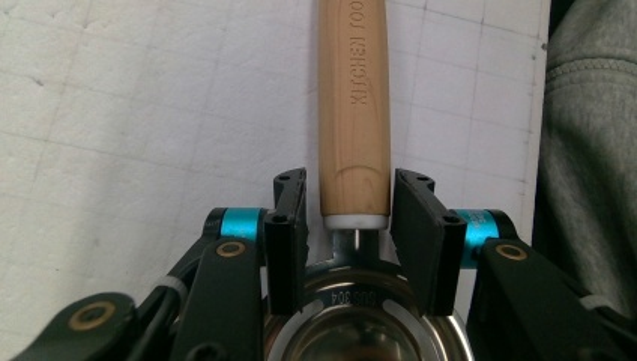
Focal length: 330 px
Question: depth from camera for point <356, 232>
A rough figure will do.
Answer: The distance from the camera to point <356, 232> is 9 centimetres.

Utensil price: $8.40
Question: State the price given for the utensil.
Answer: The price given for the utensil is $8.40.

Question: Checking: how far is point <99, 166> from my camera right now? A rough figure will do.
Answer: Point <99, 166> lies at roughly 11 centimetres from the camera.

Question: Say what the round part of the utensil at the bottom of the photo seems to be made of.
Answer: Shiny metal, likely stainless steel.

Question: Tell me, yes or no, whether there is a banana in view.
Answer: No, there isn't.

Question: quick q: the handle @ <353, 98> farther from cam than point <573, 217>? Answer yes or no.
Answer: no

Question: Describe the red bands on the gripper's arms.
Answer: The bands on the gripper's arms are blue, not red.

